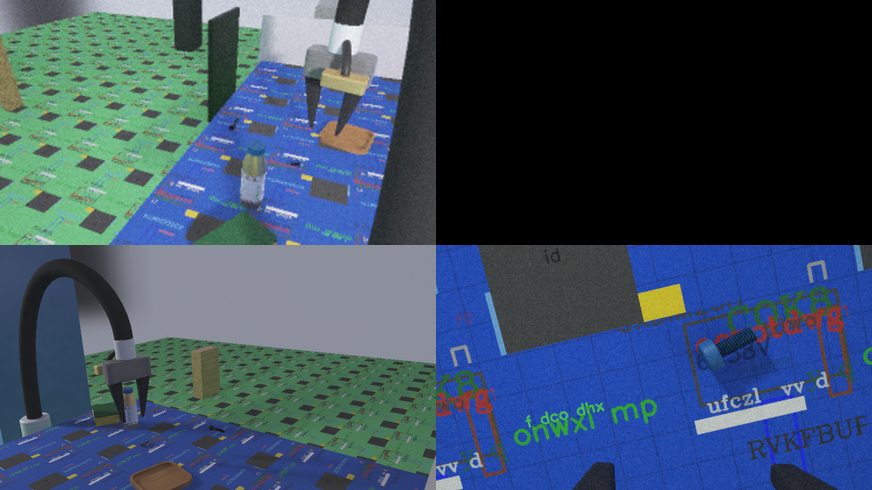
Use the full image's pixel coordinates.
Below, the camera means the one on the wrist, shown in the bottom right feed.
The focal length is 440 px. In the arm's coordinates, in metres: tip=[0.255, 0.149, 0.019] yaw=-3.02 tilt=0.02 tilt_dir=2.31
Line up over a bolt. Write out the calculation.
Bolt: at (724, 348)
Where the gripper would land: (652, 383)
Offset right in the image ~ 0.034 m
Offset up in the image ~ 0.021 m
Image right, in the arm's axes = (cos(yaw), sin(yaw)) = (cos(-3.02), sin(-3.02)) = (-0.993, -0.121)
Image up, in the arm's axes = (-sin(yaw), cos(yaw)) = (0.121, -0.993)
Move = offset right * image right + offset up * image up = 0.034 * (-0.993, -0.121) + 0.021 * (0.121, -0.993) = (-0.031, -0.025) m
New position = tip + move = (0.255, 0.149) + (-0.031, -0.025) = (0.224, 0.124) m
Length of the move = sqrt((-0.031)**2 + (-0.025)**2) = 0.040 m
Lined up already (within 0.02 m)? 0.040 >= 0.02, so no
